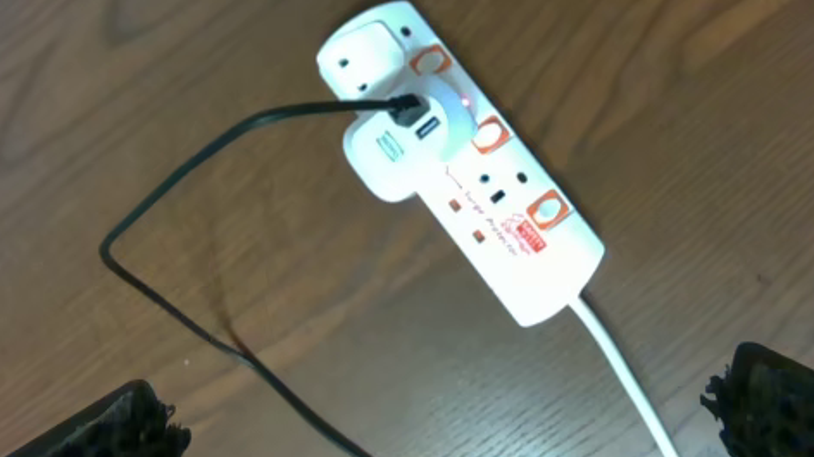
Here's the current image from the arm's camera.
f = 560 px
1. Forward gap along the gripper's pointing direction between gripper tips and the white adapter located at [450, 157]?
8 inches ahead.
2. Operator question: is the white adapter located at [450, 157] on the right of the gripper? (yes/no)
yes
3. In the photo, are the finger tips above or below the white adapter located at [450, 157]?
The finger tips appear below the white adapter located at [450, 157] in the photo.
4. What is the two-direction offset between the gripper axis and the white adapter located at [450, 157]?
Move 1 inch right and 1 inch down.
